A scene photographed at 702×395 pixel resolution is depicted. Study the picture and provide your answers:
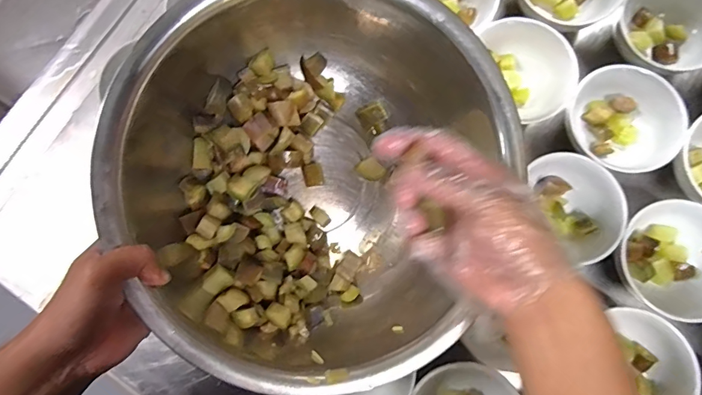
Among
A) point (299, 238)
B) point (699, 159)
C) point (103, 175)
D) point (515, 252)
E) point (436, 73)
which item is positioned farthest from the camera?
point (699, 159)

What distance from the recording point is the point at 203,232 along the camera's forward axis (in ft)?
1.216

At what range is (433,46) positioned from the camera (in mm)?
359

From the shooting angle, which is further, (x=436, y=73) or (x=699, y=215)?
(x=699, y=215)

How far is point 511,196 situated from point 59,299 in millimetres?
300

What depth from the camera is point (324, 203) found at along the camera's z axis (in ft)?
1.434

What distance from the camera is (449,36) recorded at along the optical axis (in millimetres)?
347

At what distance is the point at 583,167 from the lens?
46.5cm

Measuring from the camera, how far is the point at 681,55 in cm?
50.9

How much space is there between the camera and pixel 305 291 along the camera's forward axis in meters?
0.401

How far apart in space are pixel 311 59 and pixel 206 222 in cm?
18.3

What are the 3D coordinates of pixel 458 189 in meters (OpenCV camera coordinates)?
(0.067, -0.005, 0.266)

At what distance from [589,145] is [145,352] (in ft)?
1.886

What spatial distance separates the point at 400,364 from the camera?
0.350m

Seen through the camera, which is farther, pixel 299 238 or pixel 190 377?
pixel 190 377

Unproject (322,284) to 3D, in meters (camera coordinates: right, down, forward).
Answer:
(-0.028, 0.084, 0.414)

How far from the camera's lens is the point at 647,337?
465 millimetres

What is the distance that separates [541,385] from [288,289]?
21.5 cm

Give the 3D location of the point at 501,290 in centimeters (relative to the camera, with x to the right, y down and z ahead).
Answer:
(9.0, 5.6, 26.0)

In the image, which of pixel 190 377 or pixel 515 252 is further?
pixel 190 377

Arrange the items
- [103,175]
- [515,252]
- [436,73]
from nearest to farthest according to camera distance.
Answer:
1. [515,252]
2. [103,175]
3. [436,73]

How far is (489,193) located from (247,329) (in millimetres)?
237

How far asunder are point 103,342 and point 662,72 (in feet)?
2.082
